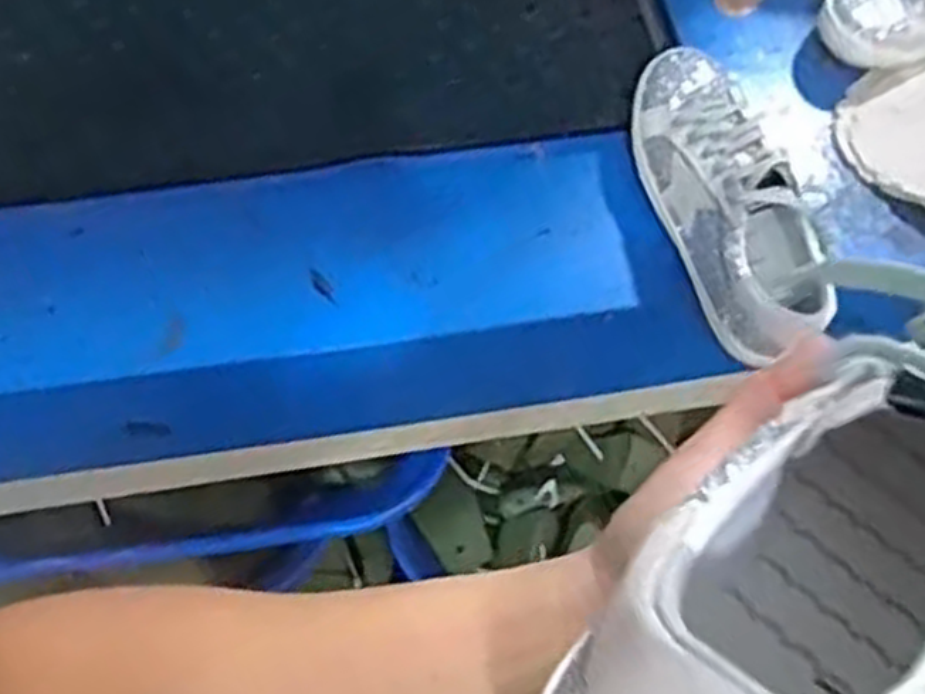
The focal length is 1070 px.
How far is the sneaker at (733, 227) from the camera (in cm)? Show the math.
Edges: (657, 54), (796, 343)
Real size parallel to the image plane ≈ 22.3 cm
Apparent size = √((796 − 657)² + (343 − 54)²) = 321 px
Distance = focal length × real size / apparent size = 1070 × 22.3 / 321 = 74.3 cm
